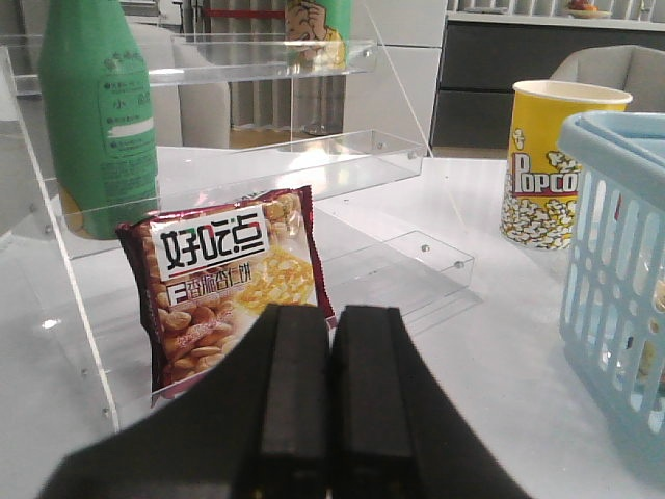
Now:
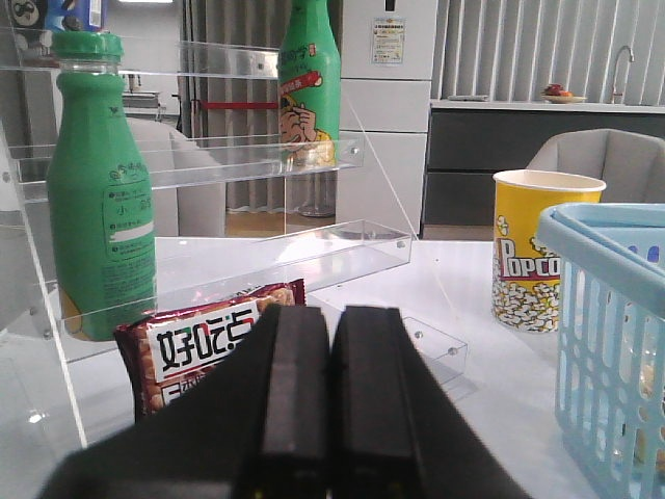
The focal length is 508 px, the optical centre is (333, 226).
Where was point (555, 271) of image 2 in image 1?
[570, 188]
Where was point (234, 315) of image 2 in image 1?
[239, 218]
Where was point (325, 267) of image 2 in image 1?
[332, 177]
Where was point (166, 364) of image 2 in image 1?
[171, 263]
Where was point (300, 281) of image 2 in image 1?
[307, 187]
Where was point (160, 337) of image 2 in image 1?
[164, 236]
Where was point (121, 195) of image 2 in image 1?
[117, 87]
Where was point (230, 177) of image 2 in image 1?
[233, 77]
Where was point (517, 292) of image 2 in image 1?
[528, 209]
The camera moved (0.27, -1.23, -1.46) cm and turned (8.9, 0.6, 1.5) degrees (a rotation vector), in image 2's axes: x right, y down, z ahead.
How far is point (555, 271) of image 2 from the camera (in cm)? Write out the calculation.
Same point in image 1: (570, 188)
Lens distortion: small
Without the rotation = (570, 188) rotated by (-8.9, -0.6, -1.5) degrees = (563, 261)
Shift in y = 261 − 271 = -10 px
Pixels from centre = 261 − 226 = 35 px
Depth = (focal length × move down − pixels from centre × move ahead) ÷ shift = (508 × (-1.23) − 35 × (-1.46)) ÷ (-10) = (-624.84 − (-51.1)) ÷ (-10) = -573.74 ÷ (-10) = 57.4 cm
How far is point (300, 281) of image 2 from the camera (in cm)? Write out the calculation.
Same point in image 1: (307, 187)
Lens distortion: small
Without the rotation = (307, 187) rotated by (-8.9, -0.6, -1.5) degrees = (302, 267)
Shift in y = 267 − 281 = -14 px
Pixels from centre = 267 − 226 = 41 px
Depth = (focal length × move down − pixels from centre × move ahead) ÷ shift = (508 × (-1.23) − 41 × (-1.46)) ÷ (-14) = (-624.84 − (-59.86)) ÷ (-14) = -564.98 ÷ (-14) = 40.4 cm
